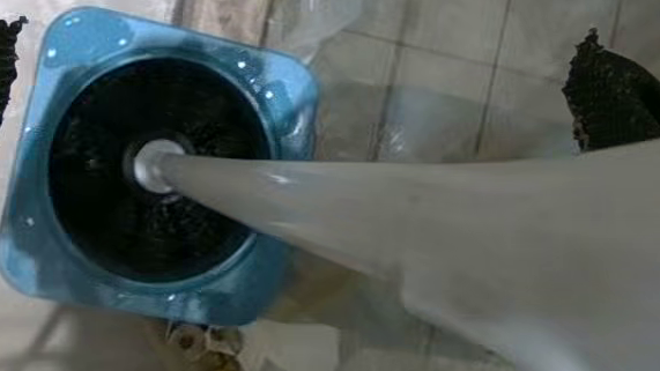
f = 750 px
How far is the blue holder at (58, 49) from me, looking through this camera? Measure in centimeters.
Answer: Estimated at 24.0 cm.
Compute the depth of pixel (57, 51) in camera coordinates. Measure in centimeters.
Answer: It's about 24.0 cm away.
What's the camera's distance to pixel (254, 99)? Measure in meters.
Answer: The camera is 0.261 m from pixel (254, 99).
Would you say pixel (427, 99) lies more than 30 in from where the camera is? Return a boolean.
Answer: false
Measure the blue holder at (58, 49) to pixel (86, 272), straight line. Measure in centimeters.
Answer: About 7.6 cm.
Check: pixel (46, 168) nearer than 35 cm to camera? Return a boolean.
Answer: true
